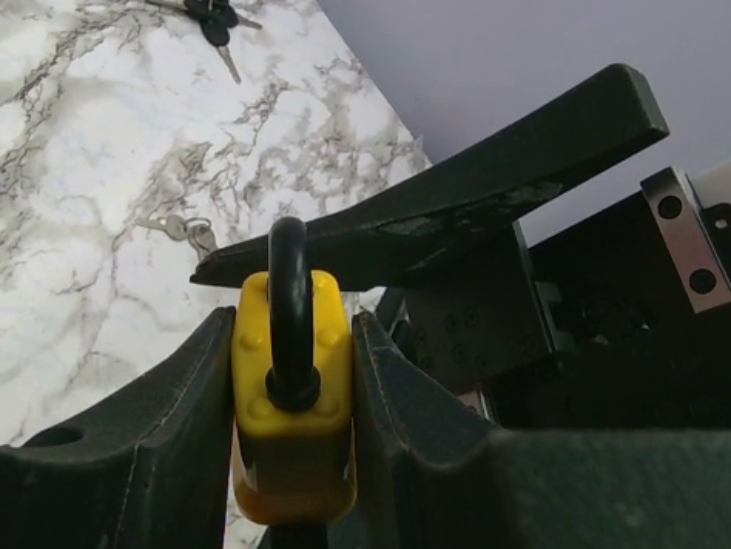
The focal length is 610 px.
Is it the spot at column 423, row 229 or the spot at column 68, row 162 that's closer to the camera? Reply in plain English.
The spot at column 423, row 229, it seems.
Estimate the distance from the camera to the spot at column 576, row 418. Use centimeters. Reply in plain English.
Around 16.4 cm.
What's the depth of the spot at column 554, row 151 in this frame in centimeters? Reply in plain English.
15.4 cm or so.
Say the depth of the spot at column 451, row 225. Use centimeters. Reply in plain English.
Somewhere near 16.8 cm.
What depth would a depth sensor at the camera report for the spot at column 728, row 409 in centimeters? Reply in plain English.
The camera is 13.9 cm from the spot at column 728, row 409.
